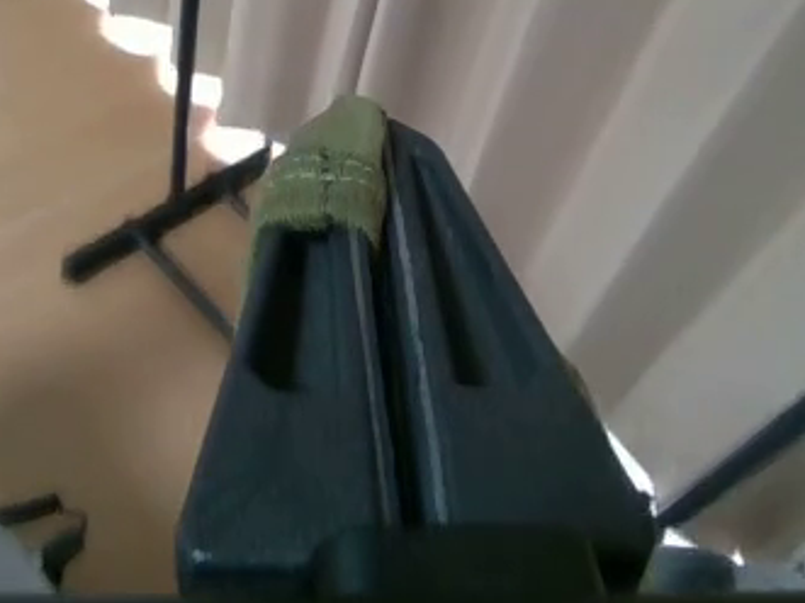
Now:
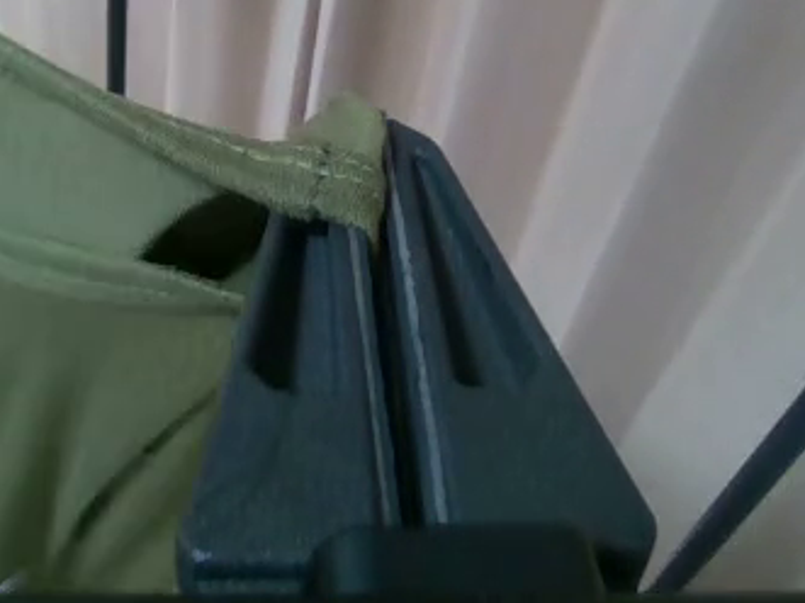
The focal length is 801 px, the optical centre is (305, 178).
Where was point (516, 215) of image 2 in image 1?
[611, 84]
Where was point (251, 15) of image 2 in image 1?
out of view
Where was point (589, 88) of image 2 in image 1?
out of view
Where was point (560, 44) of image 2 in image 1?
out of view
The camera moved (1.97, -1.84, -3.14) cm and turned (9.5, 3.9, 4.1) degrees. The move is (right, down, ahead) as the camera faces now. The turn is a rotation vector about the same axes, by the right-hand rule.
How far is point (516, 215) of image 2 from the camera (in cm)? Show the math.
In image 1: (611, 84)
Lens distortion: small
Without the rotation = (611, 84) rotated by (-9.5, -3.9, -4.1) degrees = (545, 199)
Disparity in x = 545 - 516 = 29 px
Pixels from centre = 545 - 305 = 240 px
Depth = (focal length * move right - pixels from centre * move ahead) / disparity = (801 * 1.97 - 240 * (-3.14)) / 29 = (1577.97 - (-753.6)) / 29 = 2331.57 / 29 = 80.4 cm
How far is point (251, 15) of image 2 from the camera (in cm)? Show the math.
In image 1: out of view, so can't triangulate
Estimated depth: about 86.7 cm
